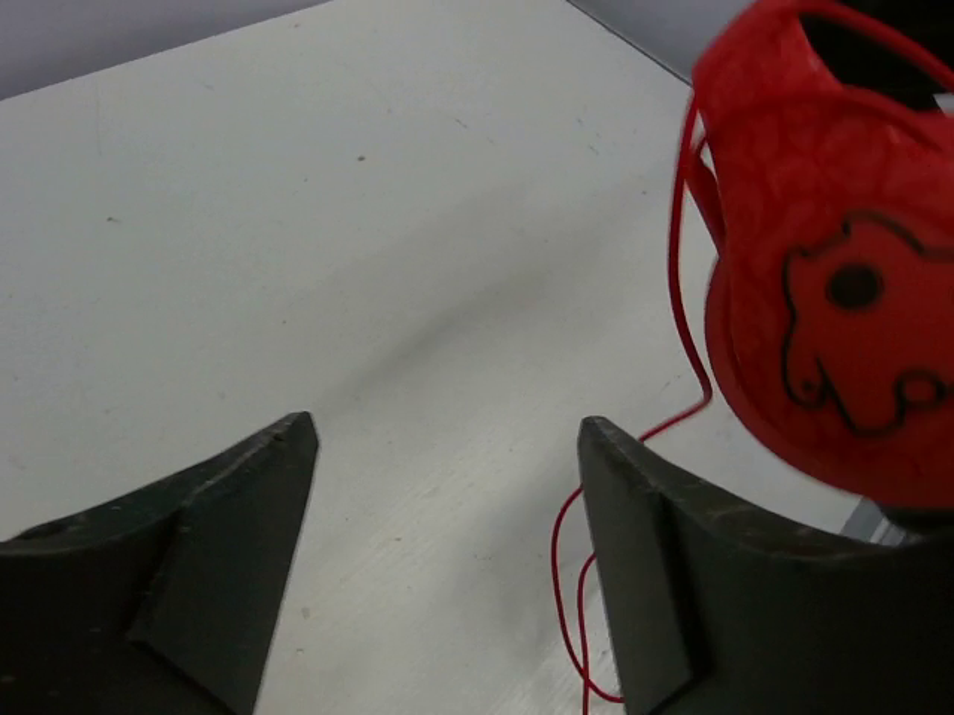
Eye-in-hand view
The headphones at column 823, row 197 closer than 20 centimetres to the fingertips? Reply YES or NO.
YES
